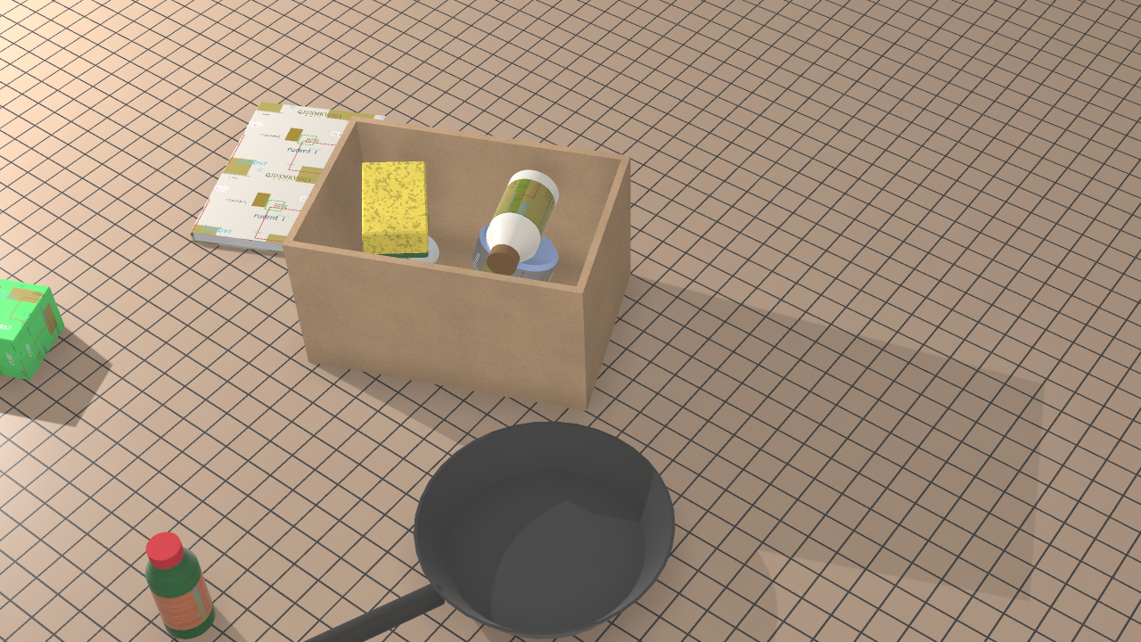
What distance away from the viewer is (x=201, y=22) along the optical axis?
208.0 cm

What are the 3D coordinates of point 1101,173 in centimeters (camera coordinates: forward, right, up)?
(182.7, 61.0, 16.9)

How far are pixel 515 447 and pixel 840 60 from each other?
2.430 ft

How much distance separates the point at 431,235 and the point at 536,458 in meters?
0.335

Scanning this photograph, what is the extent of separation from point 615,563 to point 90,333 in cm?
63.6

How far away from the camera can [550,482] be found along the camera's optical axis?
60.67 inches

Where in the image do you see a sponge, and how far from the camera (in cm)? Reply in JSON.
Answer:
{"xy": [395, 209], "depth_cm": 159.5}

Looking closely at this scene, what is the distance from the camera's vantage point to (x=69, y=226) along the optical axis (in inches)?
71.63

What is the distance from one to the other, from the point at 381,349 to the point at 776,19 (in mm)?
753

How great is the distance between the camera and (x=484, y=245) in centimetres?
160.3

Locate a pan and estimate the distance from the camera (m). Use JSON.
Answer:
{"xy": [534, 534], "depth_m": 1.500}

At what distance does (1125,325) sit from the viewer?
1.664 m

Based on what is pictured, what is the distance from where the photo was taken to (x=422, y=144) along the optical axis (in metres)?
1.666

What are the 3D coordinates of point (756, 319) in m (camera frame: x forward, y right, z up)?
(1.686, 0.197, 0.001)

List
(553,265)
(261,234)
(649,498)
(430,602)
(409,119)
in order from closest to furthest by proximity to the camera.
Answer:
(430,602)
(649,498)
(553,265)
(261,234)
(409,119)

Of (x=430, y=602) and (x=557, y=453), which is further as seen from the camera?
(x=557, y=453)

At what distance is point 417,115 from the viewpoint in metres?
1.936

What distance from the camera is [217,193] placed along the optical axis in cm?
182.6

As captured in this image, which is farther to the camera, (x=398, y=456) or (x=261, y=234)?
(x=261, y=234)
